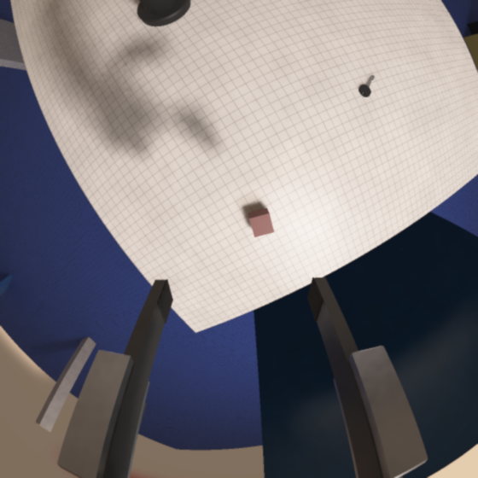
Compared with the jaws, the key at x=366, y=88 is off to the right.
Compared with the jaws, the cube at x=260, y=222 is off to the right.
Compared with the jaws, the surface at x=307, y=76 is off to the right.
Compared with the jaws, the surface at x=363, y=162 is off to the right.
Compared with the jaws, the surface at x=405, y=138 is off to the right.
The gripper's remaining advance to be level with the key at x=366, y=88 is 0.238 meters.
